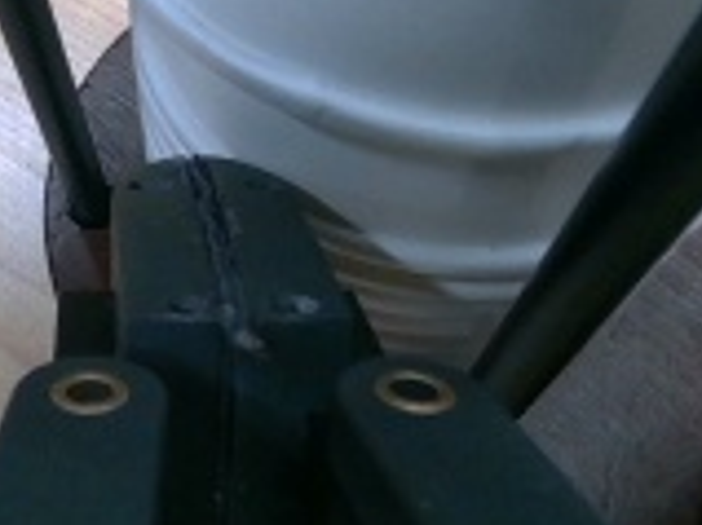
> Which is nearer in depth, the point at (302,90) or the point at (673,302)?
point at (302,90)
> Which is nearer in depth, the point at (412,231) or the point at (536,33)?
point at (536,33)
> What's the camera depth reading for the point at (452,138)? Answer in centimeters.
8.2
> Quick one: depth of the point at (346,513)? Answer in centimeters.
7.6
